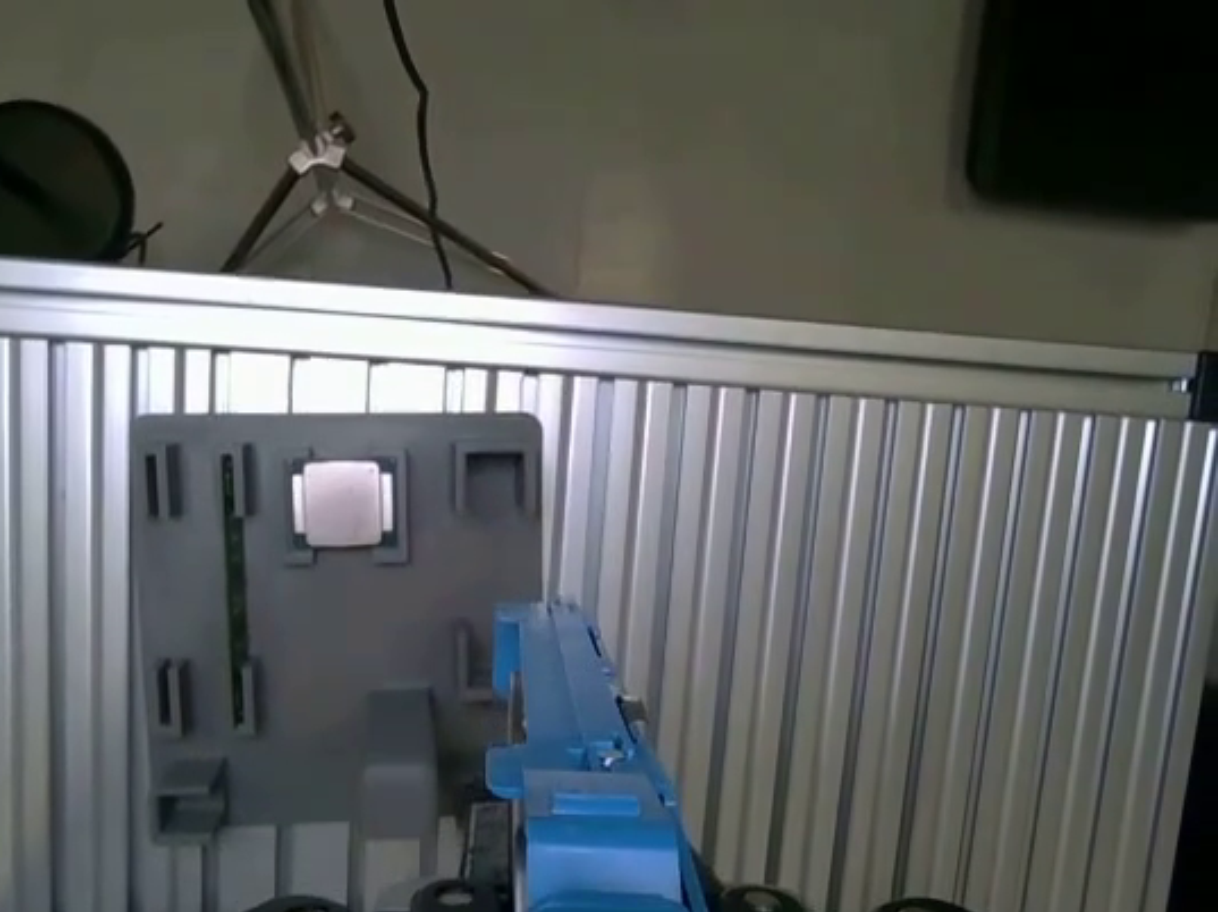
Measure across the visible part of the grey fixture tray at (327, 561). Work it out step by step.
True size: about 21.5 cm
Edges: (336, 416), (336, 820)
Size in the image = 820 - 416 = 404 px
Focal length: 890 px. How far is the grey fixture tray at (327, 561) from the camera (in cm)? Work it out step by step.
Depth = focal length * true size / size in the image = 890 * 21.5 / 404 = 47.4 cm
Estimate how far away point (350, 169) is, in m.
0.91
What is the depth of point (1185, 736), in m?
0.54
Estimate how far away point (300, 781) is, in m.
0.47
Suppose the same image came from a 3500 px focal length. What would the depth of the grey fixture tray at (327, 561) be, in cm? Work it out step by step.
Depth = focal length * true size / size in the image = 3500 * 21.5 / 404 = 186.3 cm
